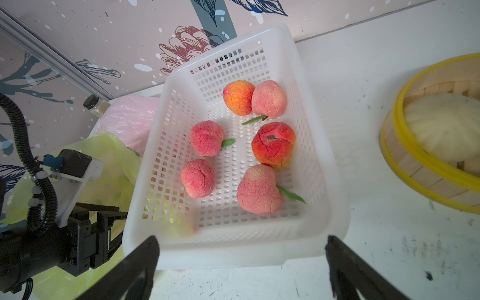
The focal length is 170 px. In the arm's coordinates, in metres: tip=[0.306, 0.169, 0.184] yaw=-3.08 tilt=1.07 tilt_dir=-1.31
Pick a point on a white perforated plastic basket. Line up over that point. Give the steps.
White perforated plastic basket: pixel (233, 249)
Where the gripper would land: (270, 252)
Error right in the picture ≈ -0.036 m
Error up in the picture ≈ 0.002 m
Picture right, in the arm's axes = (cos(yaw), sin(yaw)) = (cos(-3.08), sin(-3.08)) = (-0.998, -0.062)
Picture up, in the arm's axes = (-sin(yaw), cos(yaw)) = (0.062, -0.998)
Move = error right × picture right + error up × picture up = -0.036 × (-0.998, -0.062) + 0.002 × (0.062, -0.998) = (0.036, 0.000) m
Goal = tip + move = (0.306, 0.169) + (0.036, 0.000) = (0.342, 0.169) m
Length of the move = √(0.036² + 0.000²) = 0.036 m
Already lined up (within 0.02 m)? 0.036 ≥ 0.02, so no
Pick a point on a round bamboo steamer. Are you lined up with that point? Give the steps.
Round bamboo steamer: pixel (398, 119)
Where the gripper would land: (270, 252)
Error right in the picture ≈ 0.159 m
Error up in the picture ≈ 0.127 m
Picture right, in the arm's axes = (cos(yaw), sin(yaw)) = (cos(-3.08), sin(-3.08)) = (-0.998, -0.062)
Picture up, in the arm's axes = (-sin(yaw), cos(yaw)) = (0.062, -0.998)
Move = error right × picture right + error up × picture up = 0.159 × (-0.998, -0.062) + 0.127 × (0.062, -0.998) = (-0.151, -0.137) m
Goal = tip + move = (0.306, 0.169) + (-0.151, -0.137) = (0.155, 0.032) m
Length of the move = √((-0.151)² + (-0.137)²) = 0.204 m
Lined up (within 0.02 m)? 0.204 ≥ 0.02, so no
